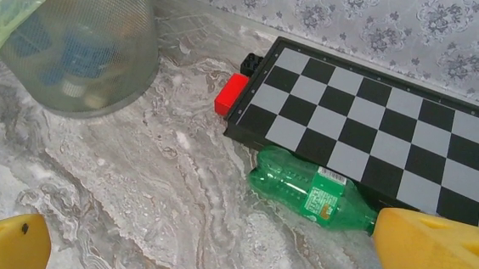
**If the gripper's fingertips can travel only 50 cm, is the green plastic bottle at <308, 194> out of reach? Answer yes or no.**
no

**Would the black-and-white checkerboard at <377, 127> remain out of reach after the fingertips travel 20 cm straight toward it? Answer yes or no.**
yes

